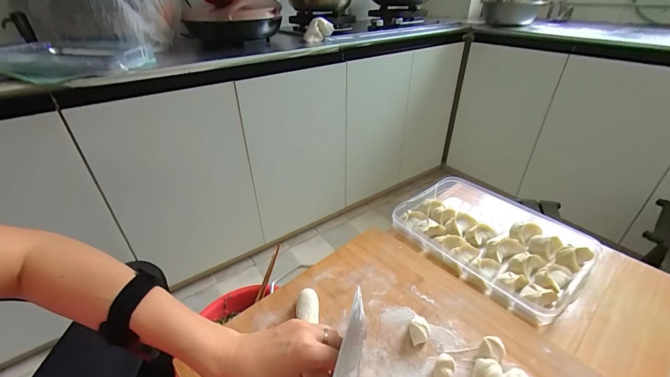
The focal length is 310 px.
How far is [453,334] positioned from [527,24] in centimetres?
156.6

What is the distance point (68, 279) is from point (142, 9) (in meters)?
0.942

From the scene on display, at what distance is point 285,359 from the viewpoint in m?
0.278

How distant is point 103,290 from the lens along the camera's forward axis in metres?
0.293

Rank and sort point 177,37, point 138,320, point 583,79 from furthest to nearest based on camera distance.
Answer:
1. point 583,79
2. point 177,37
3. point 138,320

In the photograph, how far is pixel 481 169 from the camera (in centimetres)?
155.1

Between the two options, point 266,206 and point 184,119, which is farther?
point 266,206

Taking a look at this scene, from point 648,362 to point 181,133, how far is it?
119.7cm

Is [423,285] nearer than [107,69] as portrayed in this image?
Yes

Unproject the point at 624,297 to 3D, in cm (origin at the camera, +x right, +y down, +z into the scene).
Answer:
(40.9, 15.4, 43.8)

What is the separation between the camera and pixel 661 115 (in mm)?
1112

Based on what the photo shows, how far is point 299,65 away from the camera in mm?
1016

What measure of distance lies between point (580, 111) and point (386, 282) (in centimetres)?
127.5

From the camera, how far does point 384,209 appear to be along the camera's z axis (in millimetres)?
1561

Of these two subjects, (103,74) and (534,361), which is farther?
(103,74)

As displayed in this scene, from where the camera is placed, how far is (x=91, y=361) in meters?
0.516

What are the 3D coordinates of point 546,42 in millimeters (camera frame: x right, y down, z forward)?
(922, -636, 1350)

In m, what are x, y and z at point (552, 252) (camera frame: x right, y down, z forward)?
(0.350, 0.102, 0.498)

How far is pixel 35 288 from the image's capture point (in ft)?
0.928

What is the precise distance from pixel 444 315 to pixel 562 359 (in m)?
0.128

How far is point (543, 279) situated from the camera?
43.7cm

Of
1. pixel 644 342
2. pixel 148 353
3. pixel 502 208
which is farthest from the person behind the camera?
pixel 502 208

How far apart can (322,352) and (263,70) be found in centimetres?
92.8
